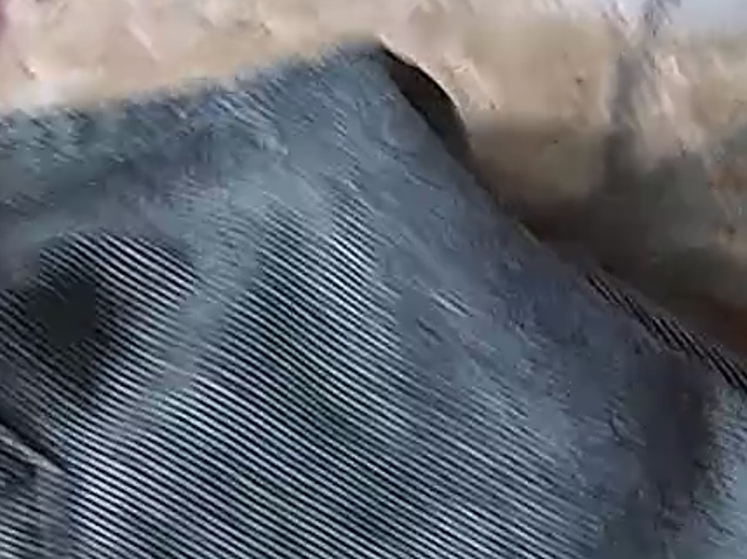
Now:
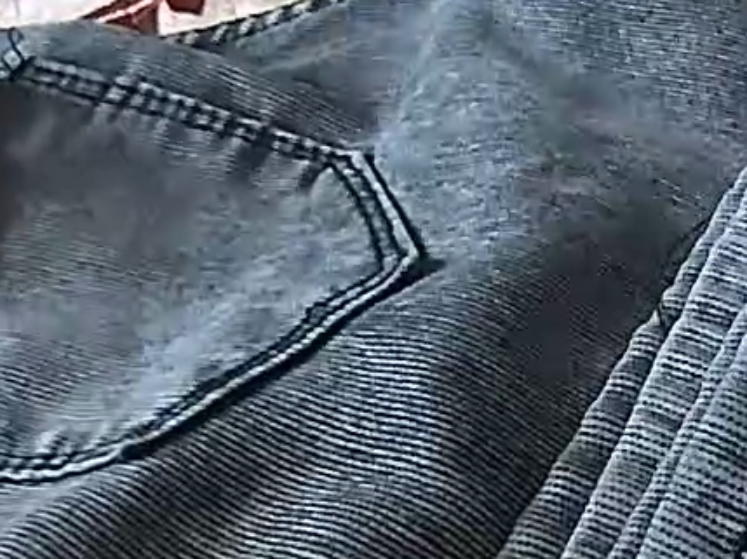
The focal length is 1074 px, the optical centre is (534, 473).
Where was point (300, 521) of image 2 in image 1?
out of view
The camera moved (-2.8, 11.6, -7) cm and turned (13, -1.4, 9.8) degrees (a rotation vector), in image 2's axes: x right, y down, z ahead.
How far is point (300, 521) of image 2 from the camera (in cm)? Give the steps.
Match in image 1: out of view, so can't triangulate
Depth by eye ≈ 14.6 cm
